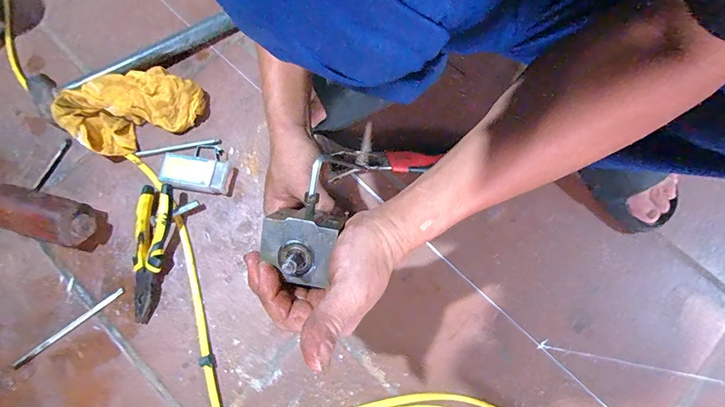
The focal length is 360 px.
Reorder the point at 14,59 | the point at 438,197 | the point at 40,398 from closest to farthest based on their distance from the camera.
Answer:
the point at 438,197
the point at 40,398
the point at 14,59

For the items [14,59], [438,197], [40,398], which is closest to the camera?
[438,197]

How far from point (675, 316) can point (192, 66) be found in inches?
30.57

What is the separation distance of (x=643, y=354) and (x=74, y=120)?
0.815m

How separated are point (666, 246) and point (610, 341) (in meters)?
0.160

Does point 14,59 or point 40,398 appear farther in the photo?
point 14,59

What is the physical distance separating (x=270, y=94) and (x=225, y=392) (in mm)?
358

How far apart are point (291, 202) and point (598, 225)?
16.61 inches

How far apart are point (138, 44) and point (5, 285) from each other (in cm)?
46.6

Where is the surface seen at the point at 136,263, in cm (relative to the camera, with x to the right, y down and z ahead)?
(-29.1, 7.7, 45.8)

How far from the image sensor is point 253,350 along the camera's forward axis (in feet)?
1.472

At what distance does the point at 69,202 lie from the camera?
0.450 m

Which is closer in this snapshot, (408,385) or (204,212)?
(408,385)

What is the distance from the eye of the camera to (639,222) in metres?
0.478

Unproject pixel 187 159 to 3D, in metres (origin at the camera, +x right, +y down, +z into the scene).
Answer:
(-0.247, -0.062, 0.500)

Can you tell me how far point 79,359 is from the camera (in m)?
0.446

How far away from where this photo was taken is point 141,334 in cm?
45.5

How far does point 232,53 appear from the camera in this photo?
56.8 cm

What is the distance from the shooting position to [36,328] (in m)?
0.449

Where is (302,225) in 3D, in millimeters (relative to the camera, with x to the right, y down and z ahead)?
(-46, 17, 274)

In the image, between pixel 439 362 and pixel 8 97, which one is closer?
pixel 439 362

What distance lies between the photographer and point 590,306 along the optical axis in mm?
474

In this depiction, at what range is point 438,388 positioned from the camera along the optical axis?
44.5 cm
